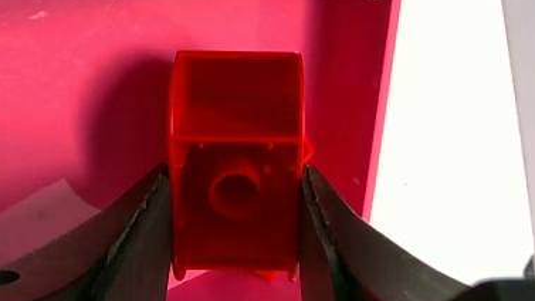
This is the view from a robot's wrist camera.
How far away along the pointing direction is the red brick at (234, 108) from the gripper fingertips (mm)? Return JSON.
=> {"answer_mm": 7}
